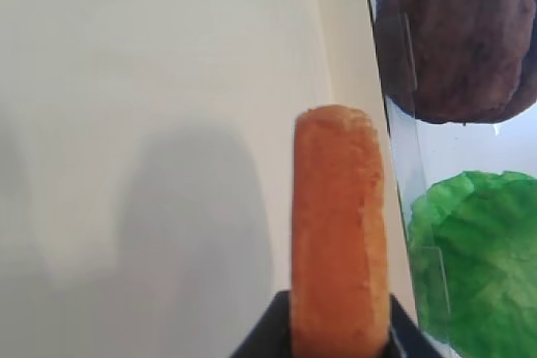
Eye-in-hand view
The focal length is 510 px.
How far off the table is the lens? 0.17 m
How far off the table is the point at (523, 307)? 0.06 m
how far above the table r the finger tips 0.09 m
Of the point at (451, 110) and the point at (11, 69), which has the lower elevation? the point at (11, 69)
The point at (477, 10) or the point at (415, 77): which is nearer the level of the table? the point at (415, 77)
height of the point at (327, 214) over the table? 0.11 m
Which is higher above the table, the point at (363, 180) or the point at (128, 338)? the point at (363, 180)
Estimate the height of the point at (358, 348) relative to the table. 0.11 m
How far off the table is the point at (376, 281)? 0.12 m
